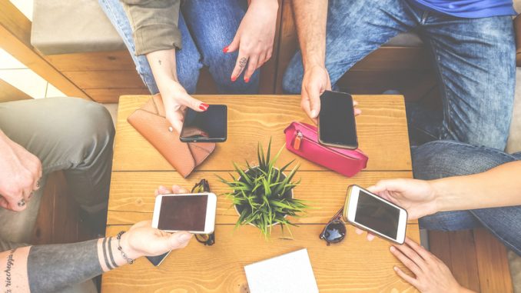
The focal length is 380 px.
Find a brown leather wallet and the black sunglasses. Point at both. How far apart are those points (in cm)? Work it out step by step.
Brown leather wallet: pixel (168, 138), depth ≈ 95.6 cm
Black sunglasses: pixel (204, 236), depth ≈ 88.7 cm
Offset in the image plane ≈ 24.8 cm
Depth offset = 95.6 - 88.7 = 6.9 cm
Distance = √(offset in the image plane² + depth offset²) = √(24.8² + 6.9²) = 25.7 cm
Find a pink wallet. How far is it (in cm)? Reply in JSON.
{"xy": [323, 153], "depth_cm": 91.4}
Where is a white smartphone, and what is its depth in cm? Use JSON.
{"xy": [185, 213], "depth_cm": 81.3}
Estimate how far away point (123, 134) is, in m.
0.983
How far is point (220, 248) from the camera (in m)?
0.892
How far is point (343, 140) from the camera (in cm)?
89.1
